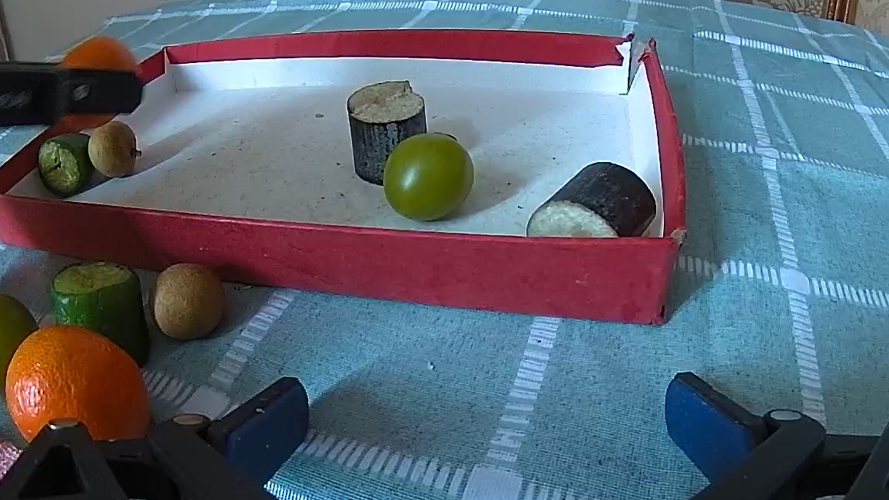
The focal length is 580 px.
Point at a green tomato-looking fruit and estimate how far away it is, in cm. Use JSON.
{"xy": [429, 177], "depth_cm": 20.7}
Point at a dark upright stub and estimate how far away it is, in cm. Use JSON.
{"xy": [386, 127], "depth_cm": 23.4}
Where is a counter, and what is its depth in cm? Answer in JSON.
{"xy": [840, 166], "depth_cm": 26.8}
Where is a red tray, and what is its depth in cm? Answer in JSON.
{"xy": [340, 266], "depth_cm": 17.9}
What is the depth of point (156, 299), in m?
0.16
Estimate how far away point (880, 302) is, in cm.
18.5
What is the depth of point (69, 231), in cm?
19.5
